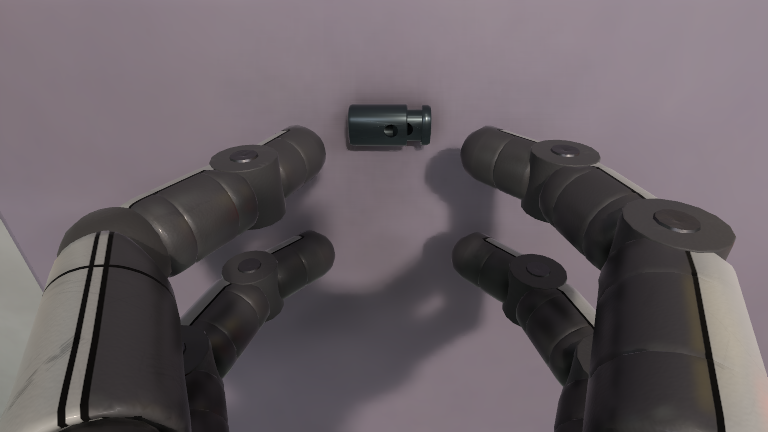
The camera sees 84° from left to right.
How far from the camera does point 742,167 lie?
0.159m

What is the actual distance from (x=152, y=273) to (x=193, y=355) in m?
0.037

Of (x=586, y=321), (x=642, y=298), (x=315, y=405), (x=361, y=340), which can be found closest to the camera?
(x=642, y=298)

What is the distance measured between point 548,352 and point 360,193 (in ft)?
0.300

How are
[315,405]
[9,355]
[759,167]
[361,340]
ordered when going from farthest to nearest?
[9,355], [315,405], [361,340], [759,167]

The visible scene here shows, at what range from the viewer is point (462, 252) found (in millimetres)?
137

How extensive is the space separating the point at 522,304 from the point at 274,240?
108 mm

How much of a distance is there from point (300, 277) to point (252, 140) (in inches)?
2.32

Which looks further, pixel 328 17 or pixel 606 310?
pixel 328 17

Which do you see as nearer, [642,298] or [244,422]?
[642,298]

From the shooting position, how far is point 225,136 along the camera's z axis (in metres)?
0.159

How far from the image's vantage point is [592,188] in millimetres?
89

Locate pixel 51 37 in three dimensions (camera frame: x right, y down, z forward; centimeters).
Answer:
(-11.0, -5.9, 14.2)

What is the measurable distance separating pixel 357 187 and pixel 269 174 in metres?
0.069

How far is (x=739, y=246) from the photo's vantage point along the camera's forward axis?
178 mm

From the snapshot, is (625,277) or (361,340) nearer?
(625,277)

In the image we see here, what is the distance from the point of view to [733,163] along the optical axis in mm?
158

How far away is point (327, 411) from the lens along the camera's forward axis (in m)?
0.248

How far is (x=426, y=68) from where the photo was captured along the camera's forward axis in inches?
5.65

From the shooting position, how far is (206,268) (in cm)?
19.3

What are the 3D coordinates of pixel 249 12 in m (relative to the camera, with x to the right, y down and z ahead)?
(-0.043, -0.065, 0.136)

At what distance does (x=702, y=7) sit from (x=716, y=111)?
37 mm

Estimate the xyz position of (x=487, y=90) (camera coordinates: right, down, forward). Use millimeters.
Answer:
(36, -43, 147)
